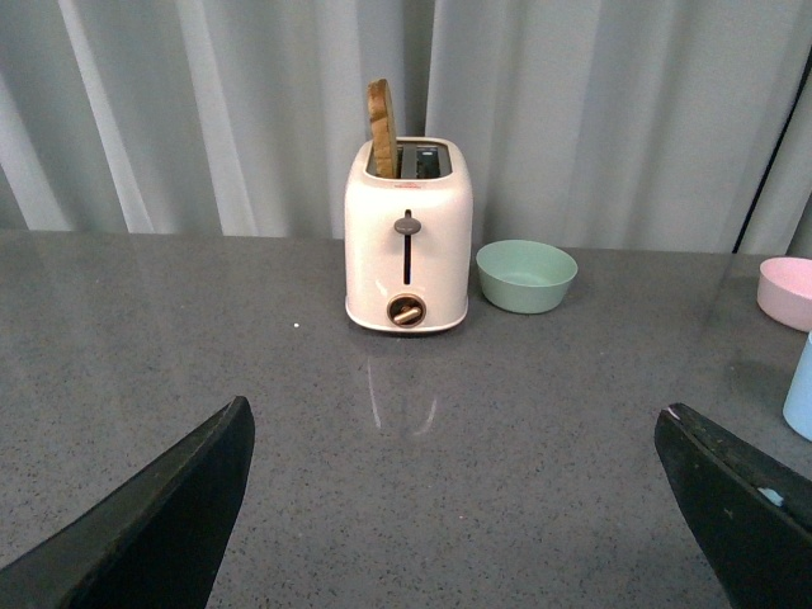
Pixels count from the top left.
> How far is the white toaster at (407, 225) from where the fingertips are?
14.1 in
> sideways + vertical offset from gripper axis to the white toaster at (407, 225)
left by 0.2 in; down by 3.5 in
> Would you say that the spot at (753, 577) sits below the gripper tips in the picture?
yes
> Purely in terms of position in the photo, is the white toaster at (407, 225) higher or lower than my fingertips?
higher
